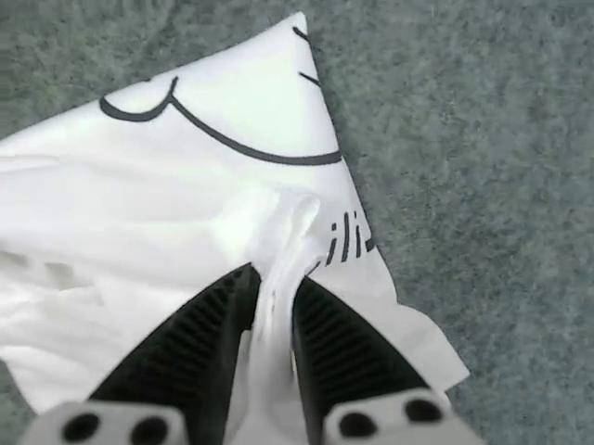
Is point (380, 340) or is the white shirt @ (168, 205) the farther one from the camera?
The white shirt @ (168, 205) lies farther out.

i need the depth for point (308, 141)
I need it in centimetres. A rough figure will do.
Somewhere near 14 cm.

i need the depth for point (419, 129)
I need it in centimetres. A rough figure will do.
I'd say 16 cm.

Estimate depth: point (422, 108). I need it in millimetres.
Estimated at 158 mm.

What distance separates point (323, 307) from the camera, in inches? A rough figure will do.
The depth is 4 in.

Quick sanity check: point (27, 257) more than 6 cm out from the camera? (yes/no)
Yes

